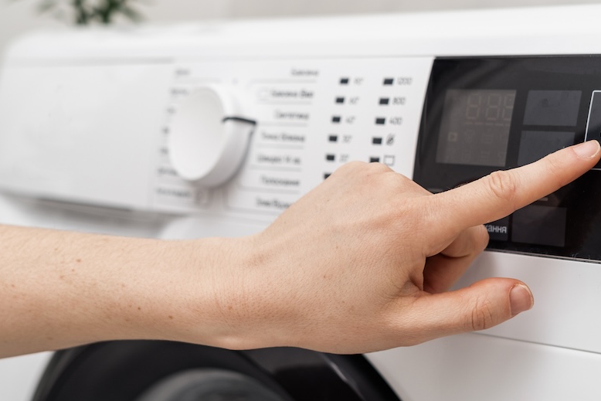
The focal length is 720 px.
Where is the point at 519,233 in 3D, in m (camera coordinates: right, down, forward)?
(0.10, 0.02, 0.34)

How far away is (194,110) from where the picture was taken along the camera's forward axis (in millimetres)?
472

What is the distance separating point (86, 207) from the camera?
57 centimetres

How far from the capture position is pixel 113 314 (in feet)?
1.28

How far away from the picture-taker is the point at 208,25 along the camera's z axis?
0.56 m

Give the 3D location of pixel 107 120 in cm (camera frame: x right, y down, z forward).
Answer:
(-14, -6, 54)

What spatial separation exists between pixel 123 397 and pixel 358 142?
0.31 m

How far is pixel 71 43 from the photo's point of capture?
589 mm

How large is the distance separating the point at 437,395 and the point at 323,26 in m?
0.23

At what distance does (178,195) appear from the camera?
490 mm

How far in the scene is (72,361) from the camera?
0.55 m

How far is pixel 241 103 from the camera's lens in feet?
1.50

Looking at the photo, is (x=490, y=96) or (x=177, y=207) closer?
(x=490, y=96)

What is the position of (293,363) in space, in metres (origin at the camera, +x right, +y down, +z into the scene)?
(0.00, 0.10, 0.42)

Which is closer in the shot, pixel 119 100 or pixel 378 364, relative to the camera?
pixel 378 364

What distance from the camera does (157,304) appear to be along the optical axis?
14.8 inches

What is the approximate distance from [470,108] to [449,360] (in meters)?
0.13

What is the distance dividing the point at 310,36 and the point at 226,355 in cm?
21

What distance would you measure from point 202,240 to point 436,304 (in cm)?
13

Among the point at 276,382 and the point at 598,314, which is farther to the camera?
the point at 276,382

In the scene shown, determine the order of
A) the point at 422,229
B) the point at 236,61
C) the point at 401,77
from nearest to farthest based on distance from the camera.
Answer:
the point at 422,229 < the point at 401,77 < the point at 236,61

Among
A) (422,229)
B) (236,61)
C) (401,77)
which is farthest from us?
(236,61)

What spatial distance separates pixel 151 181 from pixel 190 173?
56mm
